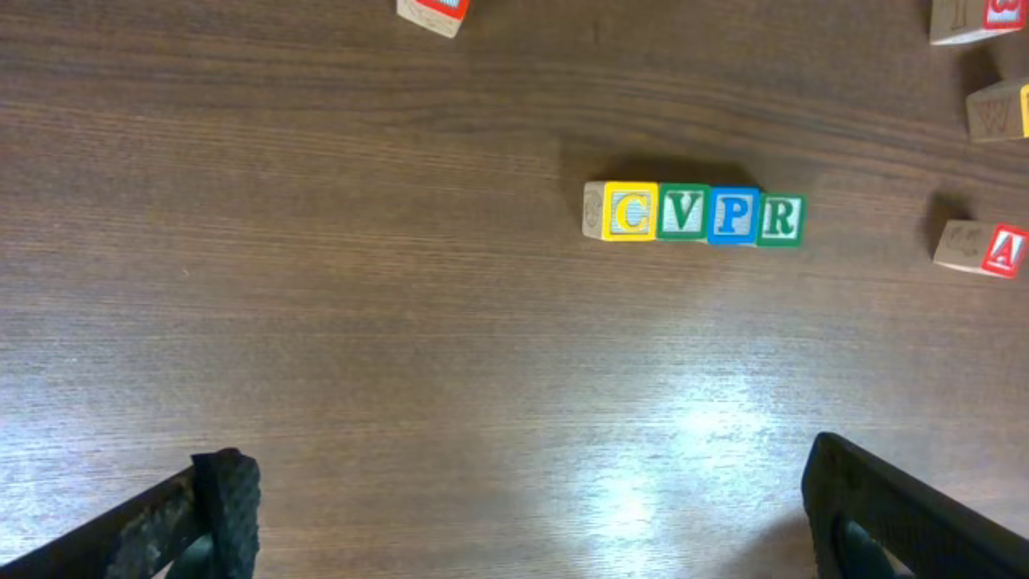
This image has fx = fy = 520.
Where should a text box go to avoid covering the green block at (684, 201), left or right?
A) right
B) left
B
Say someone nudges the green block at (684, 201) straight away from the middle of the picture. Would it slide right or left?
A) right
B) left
A
